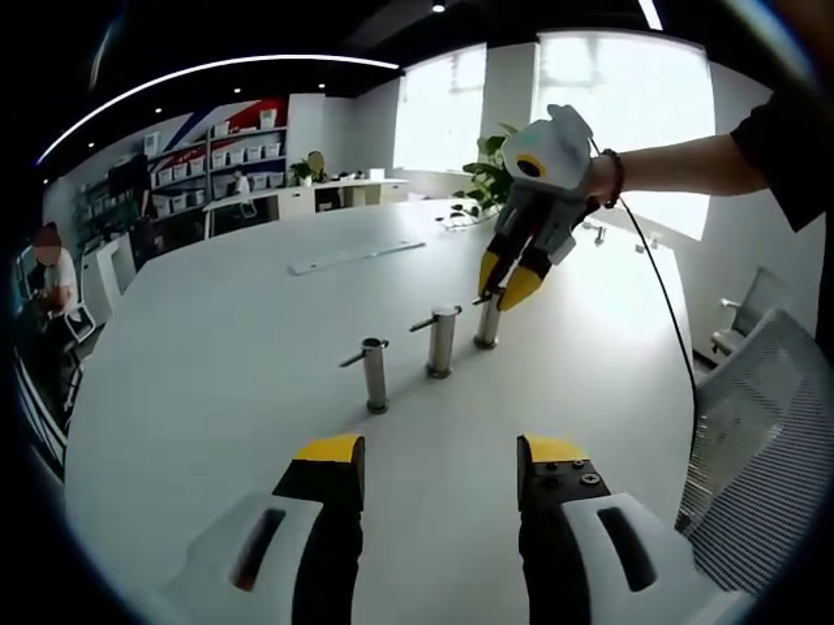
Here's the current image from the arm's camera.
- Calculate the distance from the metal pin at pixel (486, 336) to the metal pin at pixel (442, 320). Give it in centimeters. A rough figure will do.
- 9 cm.
